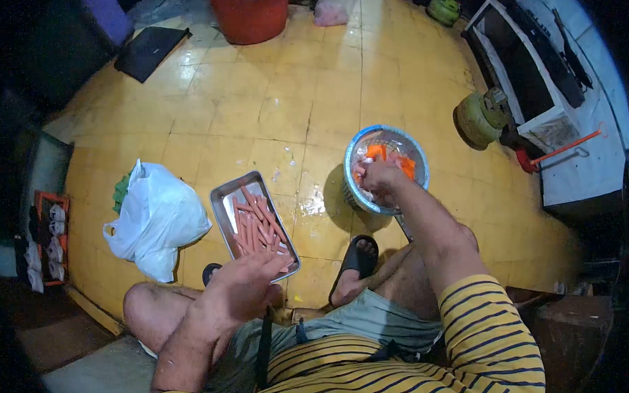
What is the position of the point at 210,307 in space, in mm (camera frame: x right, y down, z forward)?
(-137, 146, 229)

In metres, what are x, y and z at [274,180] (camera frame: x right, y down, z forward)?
(-0.142, -0.056, 0.745)

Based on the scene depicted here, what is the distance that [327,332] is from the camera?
1.195ft

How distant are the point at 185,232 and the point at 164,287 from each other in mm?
290

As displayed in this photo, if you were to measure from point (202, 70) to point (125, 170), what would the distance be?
588 millimetres

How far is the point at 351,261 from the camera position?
684mm

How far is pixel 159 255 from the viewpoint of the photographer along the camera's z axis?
536 mm

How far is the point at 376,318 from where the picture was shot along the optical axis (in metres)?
0.369

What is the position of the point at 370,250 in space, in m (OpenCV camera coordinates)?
(0.188, 0.184, 0.692)

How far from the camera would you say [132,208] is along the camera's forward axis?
533mm

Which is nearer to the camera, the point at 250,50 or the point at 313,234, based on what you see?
the point at 313,234

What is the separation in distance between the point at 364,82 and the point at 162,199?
91.9cm

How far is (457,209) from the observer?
75.3cm

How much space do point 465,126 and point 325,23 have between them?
2.925ft

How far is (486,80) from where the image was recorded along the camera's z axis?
88.2 centimetres

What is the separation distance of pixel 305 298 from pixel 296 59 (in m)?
0.996

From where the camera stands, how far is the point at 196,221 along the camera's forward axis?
60.3cm

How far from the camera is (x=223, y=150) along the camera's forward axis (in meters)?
0.746

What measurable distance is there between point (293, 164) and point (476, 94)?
34.08 inches
